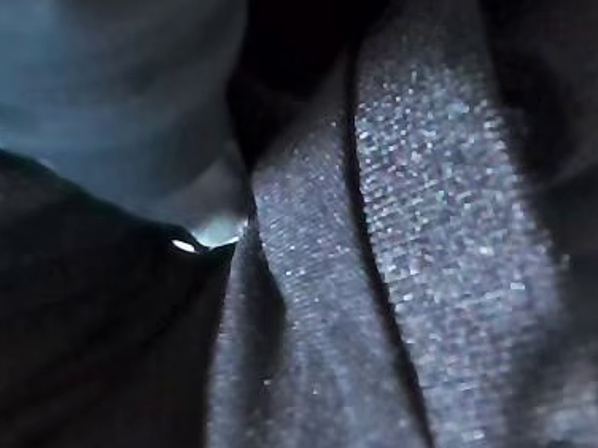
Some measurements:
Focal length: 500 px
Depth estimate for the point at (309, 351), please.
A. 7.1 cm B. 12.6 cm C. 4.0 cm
A
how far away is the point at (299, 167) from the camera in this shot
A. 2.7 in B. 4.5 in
A
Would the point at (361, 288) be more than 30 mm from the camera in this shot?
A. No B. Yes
B
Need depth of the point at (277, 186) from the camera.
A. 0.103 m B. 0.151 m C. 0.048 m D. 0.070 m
D
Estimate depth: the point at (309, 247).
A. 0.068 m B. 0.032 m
A
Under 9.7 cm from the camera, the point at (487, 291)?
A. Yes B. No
A
